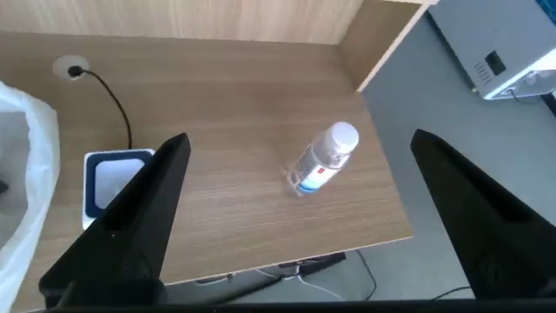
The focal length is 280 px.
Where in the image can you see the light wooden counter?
[225,216]

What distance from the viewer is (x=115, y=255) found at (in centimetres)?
6.8

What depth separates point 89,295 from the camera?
0.06 m

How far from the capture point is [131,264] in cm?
7.1

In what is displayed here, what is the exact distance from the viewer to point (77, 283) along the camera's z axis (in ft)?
0.20

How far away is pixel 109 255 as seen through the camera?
0.221 ft

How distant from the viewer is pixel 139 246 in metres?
0.07
